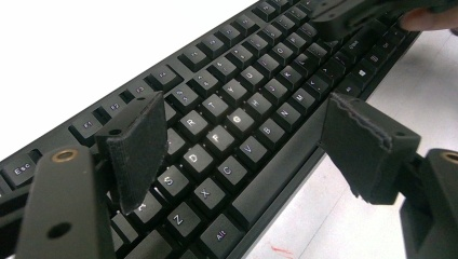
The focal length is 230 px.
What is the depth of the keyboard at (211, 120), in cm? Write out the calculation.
Actual size ~ 13.0 cm
Endpoints: (171, 55), (272, 216)
Apparent size = sqrt((272 - 171)**2 + (216 - 55)**2) = 190 px
Distance = focal length * actual size / apparent size = 230 * 13.0 / 190 = 15.7 cm
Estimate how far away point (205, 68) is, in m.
0.171
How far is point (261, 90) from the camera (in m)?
0.168
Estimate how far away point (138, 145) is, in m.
0.082
